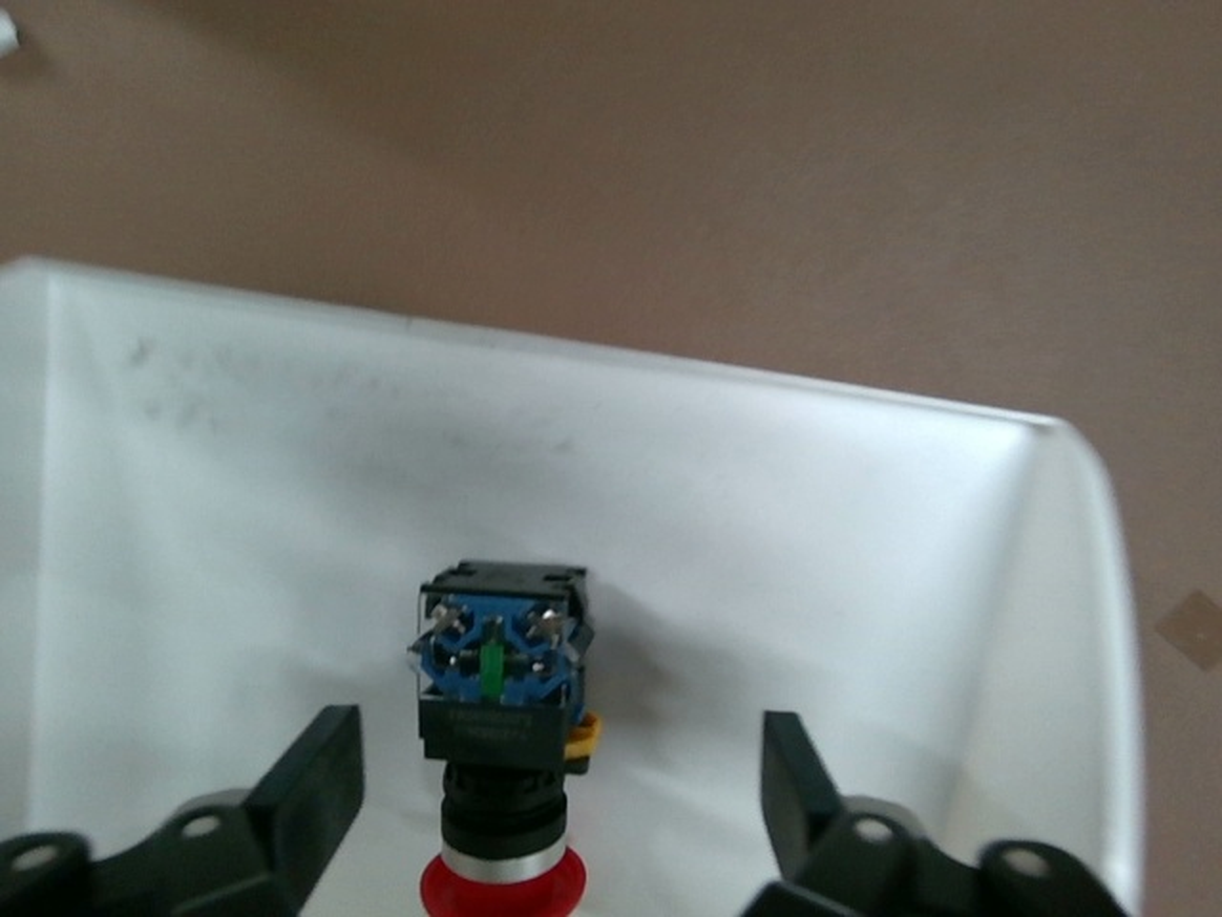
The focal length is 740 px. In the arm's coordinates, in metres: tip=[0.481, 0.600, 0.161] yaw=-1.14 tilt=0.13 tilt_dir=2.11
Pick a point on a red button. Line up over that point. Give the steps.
Red button: pixel (501, 669)
Going straight down, the gripper lands at: (567, 730)
Error right in the image ≈ -0.014 m
Error up in the image ≈ 0.014 m
Image right, in the arm's axes = (cos(yaw), sin(yaw)) = (cos(-1.14), sin(-1.14)) = (0.418, -0.909)
Image up, in the arm's axes = (-sin(yaw), cos(yaw)) = (0.909, 0.418)
Move = error right × image right + error up × image up = -0.014 × (0.418, -0.909) + 0.014 × (0.909, 0.418) = (0.007, 0.019) m
Target = tip + move = (0.481, 0.600) + (0.007, 0.019) = (0.488, 0.619) m
Distance to move = √(0.007² + 0.019²) = 0.02025 m
Already lined up (within 0.02 m)? 0.02025 ≥ 0.02, so no
